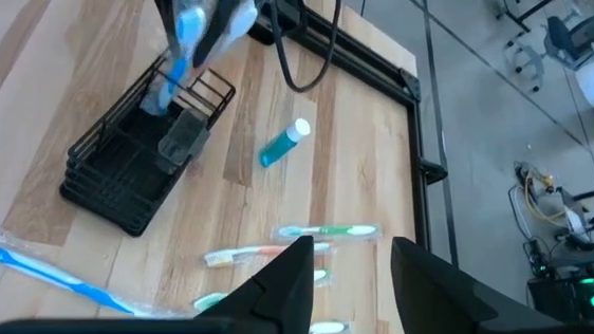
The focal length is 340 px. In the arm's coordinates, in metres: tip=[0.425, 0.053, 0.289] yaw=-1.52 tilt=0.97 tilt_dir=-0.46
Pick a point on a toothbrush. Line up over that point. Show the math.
Toothbrush: at (37, 268)
Going straight down, the gripper lands at: (149, 318)
Gap right in the picture ~ -0.097 m
Gap up in the picture ~ 0.035 m
Picture right, in the arm's axes = (cos(yaw), sin(yaw)) = (cos(-1.52), sin(-1.52)) = (0.051, -0.999)
Picture up, in the arm's axes = (-sin(yaw), cos(yaw)) = (0.999, 0.051)
Move = gap right * picture right + gap up * picture up = -0.097 * (0.051, -0.999) + 0.035 * (0.999, 0.051) = (0.030, 0.099) m
Goal = tip + move = (0.425, 0.053) + (0.030, 0.099) = (0.455, 0.152) m
Distance to move = sqrt(0.030**2 + 0.099**2) = 0.103 m
Lined up before moving (within 0.02 m)? 0.103 >= 0.02, so no
